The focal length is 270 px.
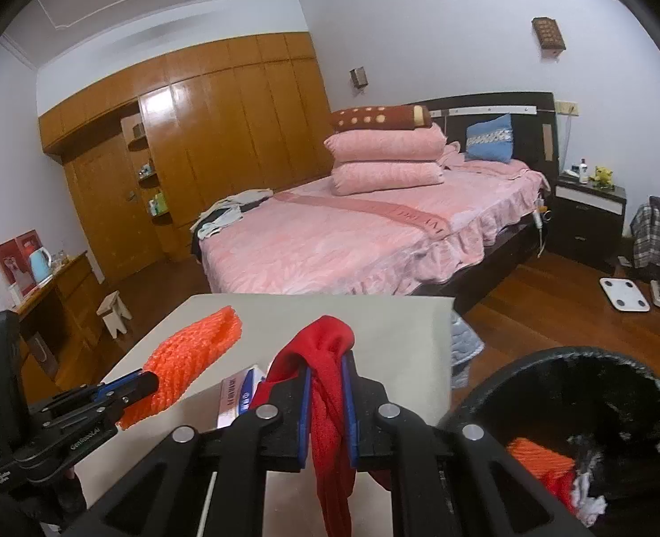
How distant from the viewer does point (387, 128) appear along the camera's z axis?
1.243 metres

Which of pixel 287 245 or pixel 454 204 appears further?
pixel 454 204

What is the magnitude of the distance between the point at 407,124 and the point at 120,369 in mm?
1466

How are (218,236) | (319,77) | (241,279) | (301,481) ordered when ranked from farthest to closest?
(319,77) > (218,236) > (241,279) > (301,481)

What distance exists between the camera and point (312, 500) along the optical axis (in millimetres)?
180

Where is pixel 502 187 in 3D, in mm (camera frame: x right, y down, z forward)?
(868, -423, 1150)

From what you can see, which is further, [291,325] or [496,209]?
[496,209]

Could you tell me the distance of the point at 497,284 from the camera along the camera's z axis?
116.8 cm

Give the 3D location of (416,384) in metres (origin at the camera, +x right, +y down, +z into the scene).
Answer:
(0.100, 0.130, 0.282)

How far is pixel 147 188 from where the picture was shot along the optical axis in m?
2.664

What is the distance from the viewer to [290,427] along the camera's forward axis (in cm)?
7.1

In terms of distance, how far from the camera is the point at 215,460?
0.190 ft

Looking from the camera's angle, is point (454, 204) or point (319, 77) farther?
point (319, 77)

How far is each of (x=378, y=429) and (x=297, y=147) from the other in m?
3.623

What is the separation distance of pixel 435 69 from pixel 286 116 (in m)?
1.951

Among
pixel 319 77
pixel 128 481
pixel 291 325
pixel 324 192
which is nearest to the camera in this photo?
pixel 128 481

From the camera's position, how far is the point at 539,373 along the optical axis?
22.6cm

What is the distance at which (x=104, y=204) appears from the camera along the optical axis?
8.456 feet

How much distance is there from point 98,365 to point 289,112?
3360mm

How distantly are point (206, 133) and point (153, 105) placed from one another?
77.4 centimetres

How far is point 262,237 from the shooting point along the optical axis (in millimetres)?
1090

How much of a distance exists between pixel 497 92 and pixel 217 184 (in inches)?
115.96

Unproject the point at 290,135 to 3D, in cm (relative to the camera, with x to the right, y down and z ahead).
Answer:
(-49.9, -170.0, 319.1)
